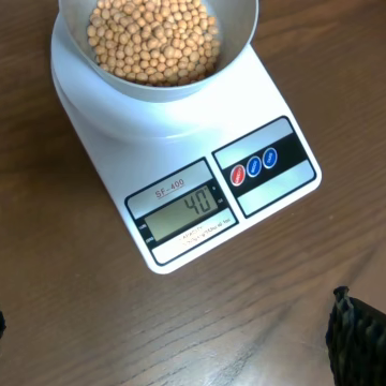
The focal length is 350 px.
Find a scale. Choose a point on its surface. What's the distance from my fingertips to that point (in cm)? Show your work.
Where the fingertips would meet: at (164, 316), depth ≈ 9.5 cm
Scale: at (144, 139), depth ≈ 24.3 cm
Ahead = object depth - fingertip depth = 24.3 - 9.5 = 14.8 cm
Right of the fingertips ≈ -1.6 cm
Down from the fingertips ≈ -7.1 cm
Straight-line distance = √(ahead² + right² + down²) = √(14.8² + (-1.6)² + (-7.1)²) = 16.5 cm
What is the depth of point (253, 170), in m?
0.262
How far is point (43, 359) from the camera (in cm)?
24.4
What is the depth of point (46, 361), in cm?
24.4
